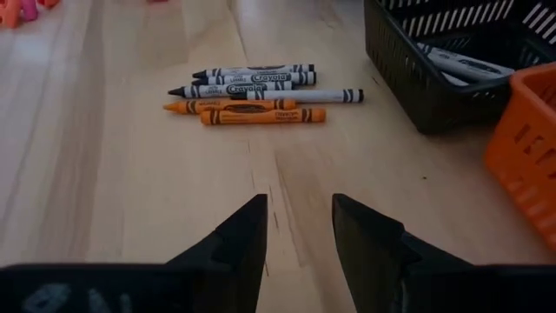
Looking at the image, how far left or right of the fingertips is the orange tray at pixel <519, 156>, in mm? Use a full sentence.
The off-center distance of the orange tray from the gripper centerline is 103 mm to the right.
Are the gripper and the orange crayon at pixel <300, 116> aligned to within 40 mm? True or false?
true
Tell me the along-axis distance from the gripper's tips to the orange crayon at pixel <300, 116>. In mm, please. Use a full sentence.
The approach-axis offset between the TCP and the orange crayon at pixel <300, 116> is 85 mm.
